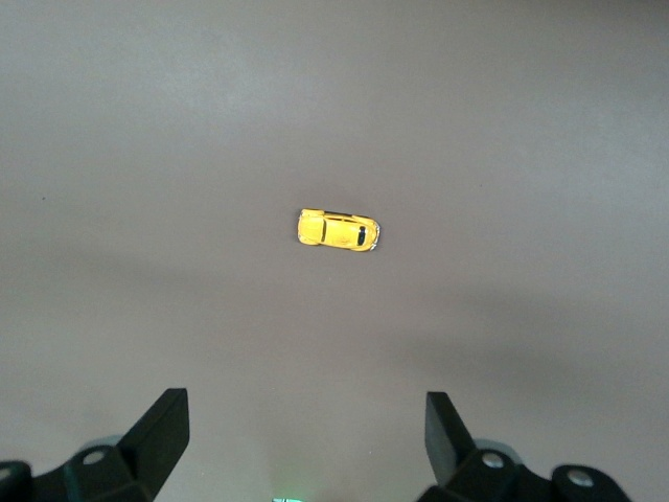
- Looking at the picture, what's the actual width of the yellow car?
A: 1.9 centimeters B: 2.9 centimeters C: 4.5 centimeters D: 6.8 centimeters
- C: 4.5 centimeters
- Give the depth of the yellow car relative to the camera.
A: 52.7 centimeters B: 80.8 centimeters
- A: 52.7 centimeters
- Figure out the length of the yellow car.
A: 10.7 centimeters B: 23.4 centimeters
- A: 10.7 centimeters
